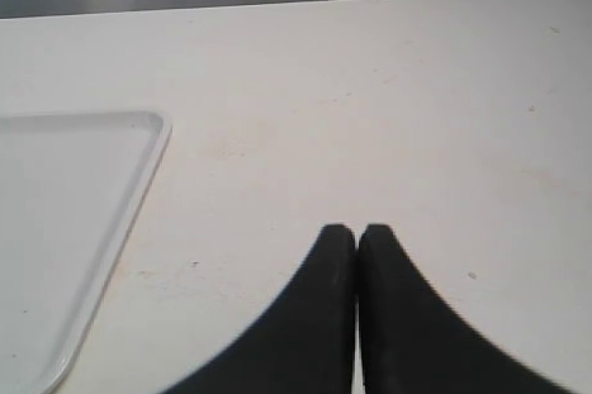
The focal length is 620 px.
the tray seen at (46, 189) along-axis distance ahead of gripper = 29.4 cm
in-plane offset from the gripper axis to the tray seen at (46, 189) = left by 20.6 cm / down by 11.5 cm
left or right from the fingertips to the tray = left
